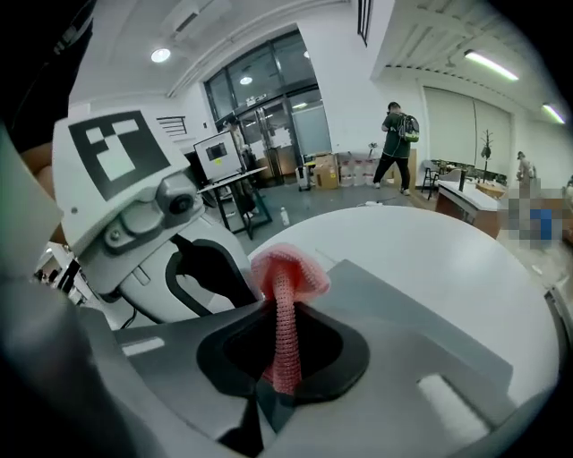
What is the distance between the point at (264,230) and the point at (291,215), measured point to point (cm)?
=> 51.6 centimetres
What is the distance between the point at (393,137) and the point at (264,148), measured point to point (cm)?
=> 337.1 centimetres
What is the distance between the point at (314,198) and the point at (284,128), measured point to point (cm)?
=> 243.2 centimetres
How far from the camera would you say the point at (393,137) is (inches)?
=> 63.9 inches
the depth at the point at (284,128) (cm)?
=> 324.1 centimetres
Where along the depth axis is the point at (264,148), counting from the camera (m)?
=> 3.726 metres
